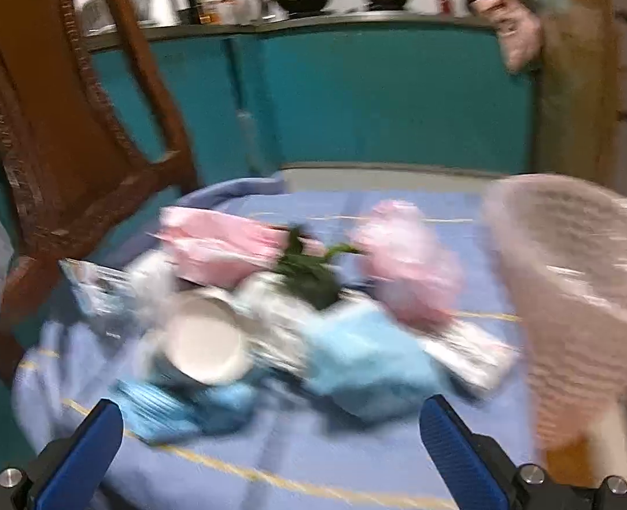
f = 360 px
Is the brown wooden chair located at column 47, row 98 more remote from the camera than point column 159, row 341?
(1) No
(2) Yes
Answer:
(2)
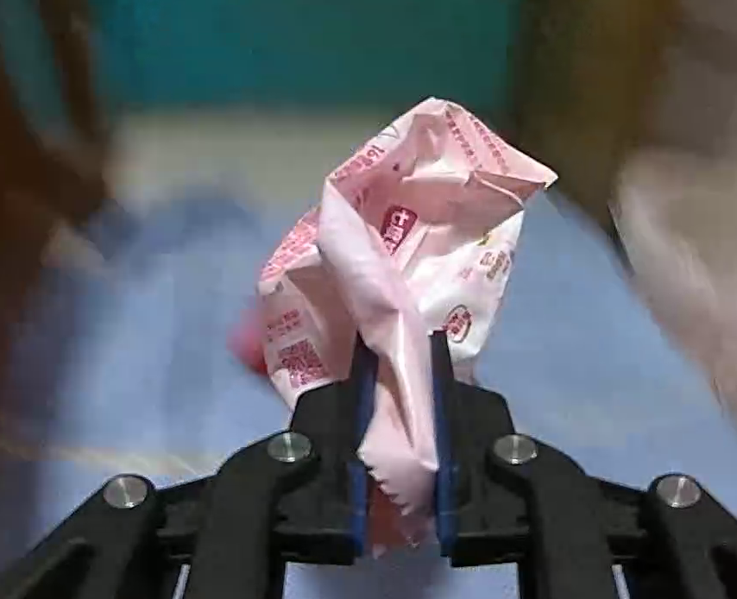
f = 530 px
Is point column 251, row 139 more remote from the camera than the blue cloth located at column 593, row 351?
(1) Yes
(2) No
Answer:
(1)
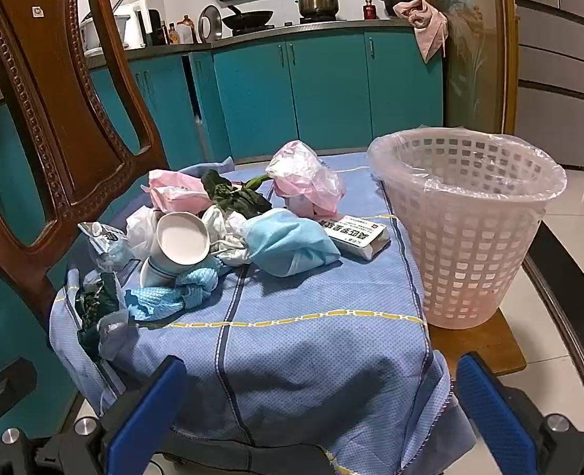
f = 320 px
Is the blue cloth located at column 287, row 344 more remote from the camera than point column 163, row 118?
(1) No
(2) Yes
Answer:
(1)
